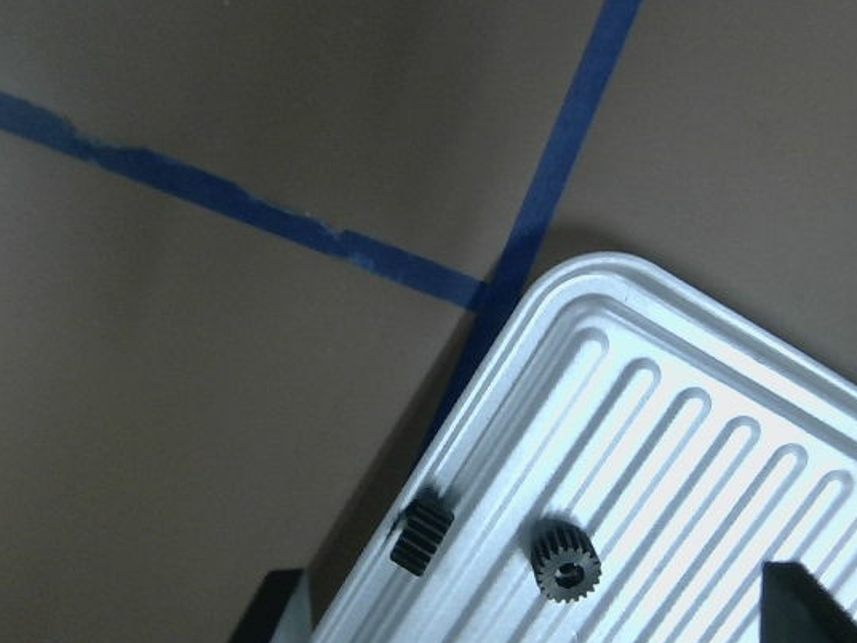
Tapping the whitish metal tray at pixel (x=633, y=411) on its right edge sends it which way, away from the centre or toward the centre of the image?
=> Toward the centre.
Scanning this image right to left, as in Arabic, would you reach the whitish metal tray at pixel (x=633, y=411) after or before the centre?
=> Before.
